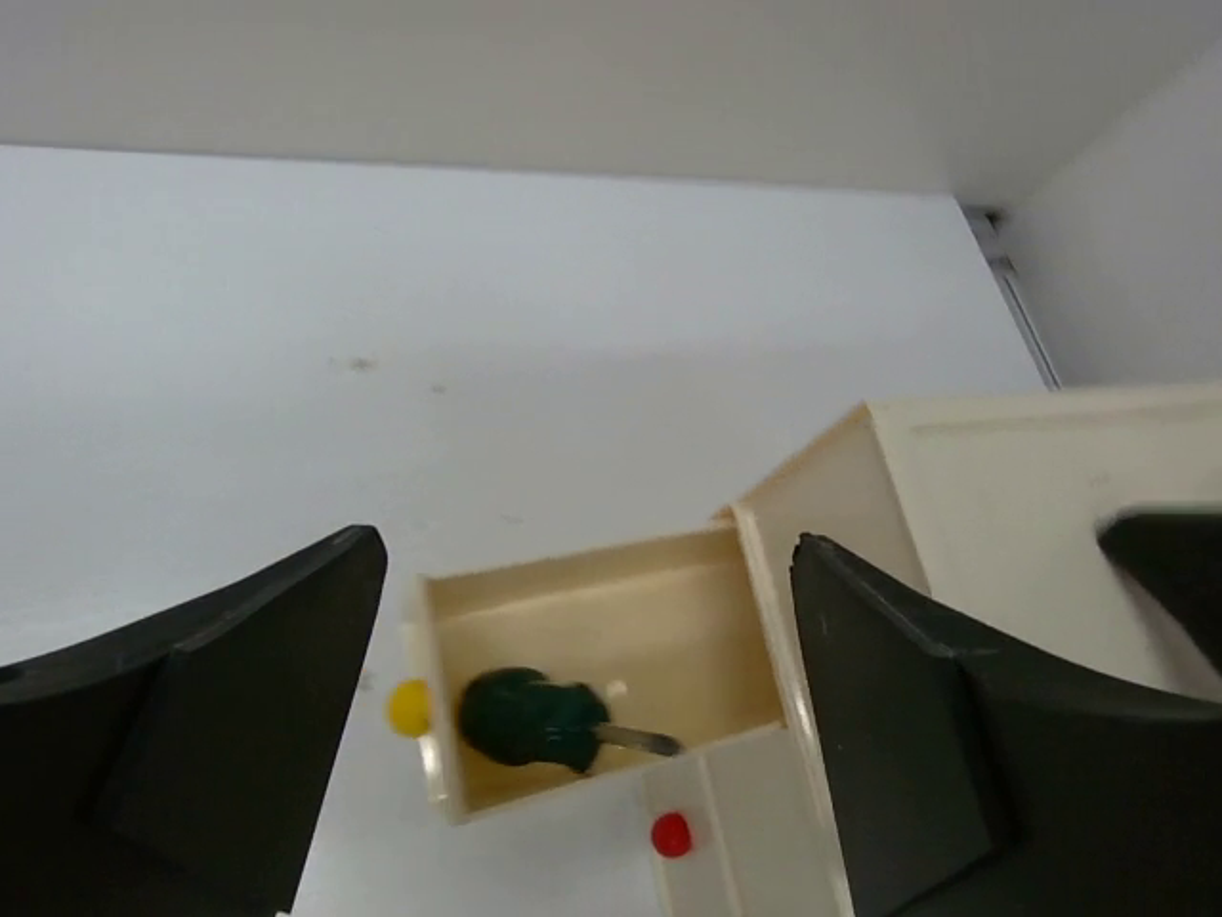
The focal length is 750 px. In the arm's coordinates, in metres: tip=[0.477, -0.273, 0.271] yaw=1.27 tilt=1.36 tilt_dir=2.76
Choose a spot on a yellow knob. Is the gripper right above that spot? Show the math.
Yellow knob: pixel (407, 707)
Where the gripper would land: (475, 659)
Offset right in the image ≈ -0.018 m
Offset up in the image ≈ -0.015 m
Image right, in the arm's axes = (cos(yaw), sin(yaw)) = (cos(1.27), sin(1.27)) = (0.296, 0.955)
Image up, in the arm's axes = (-sin(yaw), cos(yaw)) = (-0.955, 0.296)
Move = offset right × image right + offset up × image up = -0.018 × (0.296, 0.955) + (-0.015) × (-0.955, 0.296) = (0.009, -0.022) m
Target = tip + move = (0.477, -0.273) + (0.009, -0.022) = (0.486, -0.295) m
Length of the move = √(0.009² + (-0.022)²) = 0.024 m
Lined up (within 0.02 m)? 0.024 ≥ 0.02, so no
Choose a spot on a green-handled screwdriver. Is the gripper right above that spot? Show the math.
Green-handled screwdriver: pixel (526, 717)
Where the gripper would land: (475, 659)
Offset right in the image ≈ 0.014 m
Offset up in the image ≈ -0.020 m
Image right, in the arm's axes = (cos(yaw), sin(yaw)) = (cos(1.27), sin(1.27)) = (0.296, 0.955)
Image up, in the arm's axes = (-sin(yaw), cos(yaw)) = (-0.955, 0.296)
Move = offset right × image right + offset up × image up = 0.014 × (0.296, 0.955) + (-0.020) × (-0.955, 0.296) = (0.023, 0.007) m
Target = tip + move = (0.477, -0.273) + (0.023, 0.007) = (0.500, -0.266) m
Length of the move = √(0.023² + 0.007²) = 0.024 m
Lined up (within 0.02 m)? 0.024 ≥ 0.02, so no
